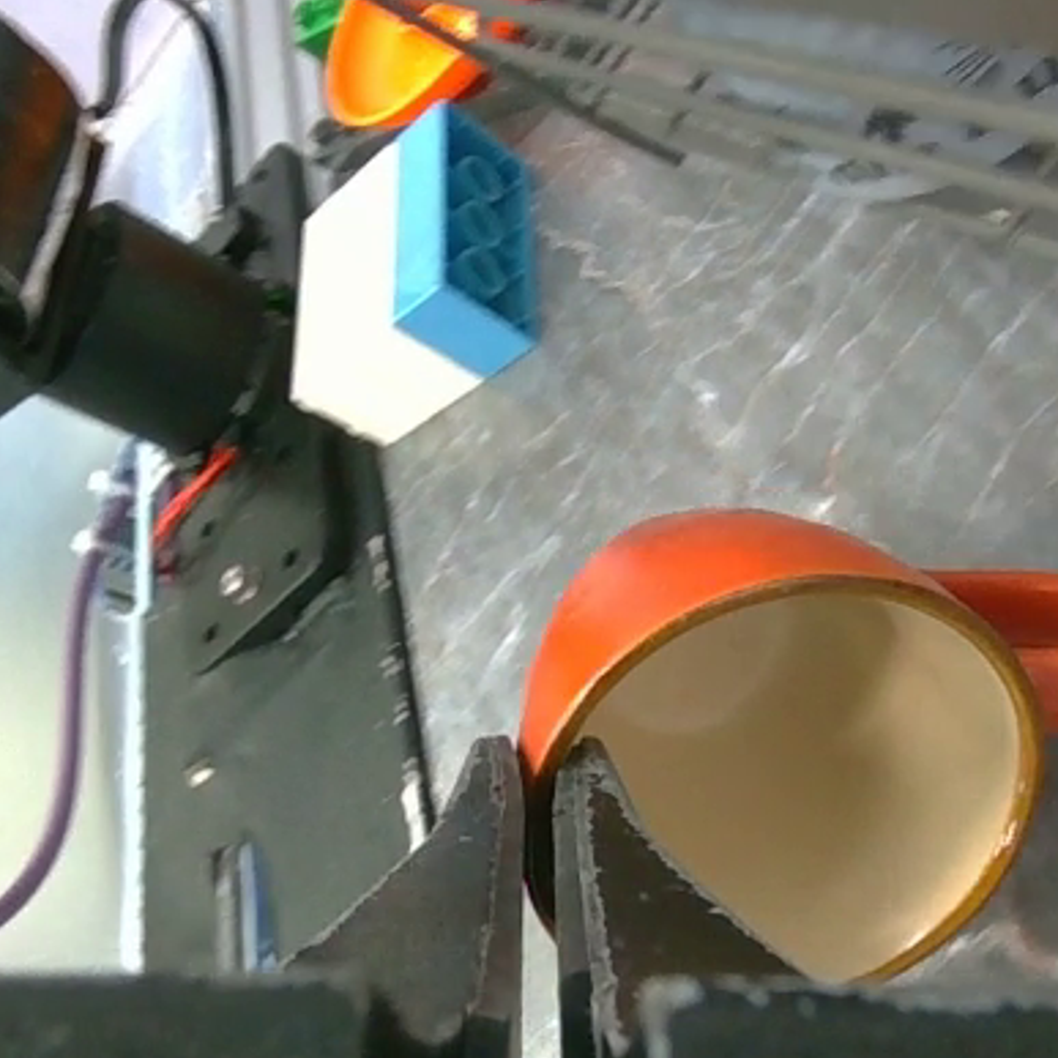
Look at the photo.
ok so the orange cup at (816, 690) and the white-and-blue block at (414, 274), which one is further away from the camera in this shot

the white-and-blue block

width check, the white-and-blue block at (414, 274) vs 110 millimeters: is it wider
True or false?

false

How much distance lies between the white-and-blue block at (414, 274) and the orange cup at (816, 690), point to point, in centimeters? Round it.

17 centimeters

